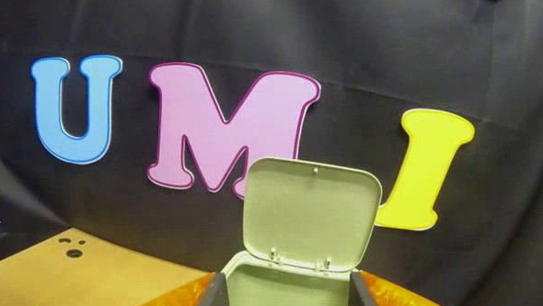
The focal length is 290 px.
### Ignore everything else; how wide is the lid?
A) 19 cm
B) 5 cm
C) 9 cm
A) 19 cm

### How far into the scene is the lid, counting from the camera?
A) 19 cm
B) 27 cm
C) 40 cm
C) 40 cm

